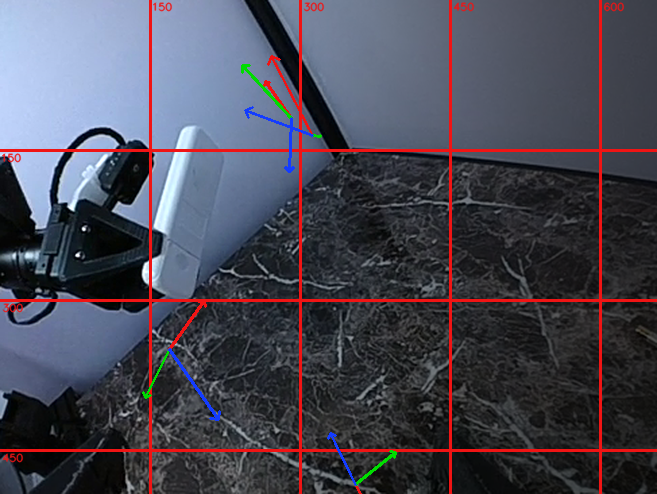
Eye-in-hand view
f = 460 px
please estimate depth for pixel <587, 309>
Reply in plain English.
The distance between the lens and pixel <587, 309> is 0.422 meters.
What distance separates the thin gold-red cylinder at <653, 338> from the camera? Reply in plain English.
The distance from the camera to the thin gold-red cylinder at <653, 338> comes out to 0.353 meters.
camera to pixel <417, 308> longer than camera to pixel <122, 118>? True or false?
false
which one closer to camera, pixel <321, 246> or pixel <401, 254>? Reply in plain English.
In this photo, of pixel <321, 246> and pixel <401, 254>, the one closer to the camera is pixel <401, 254>.
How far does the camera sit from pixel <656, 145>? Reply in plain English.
Pixel <656, 145> is at a depth of 0.471 meters.
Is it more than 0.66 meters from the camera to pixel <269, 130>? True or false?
true
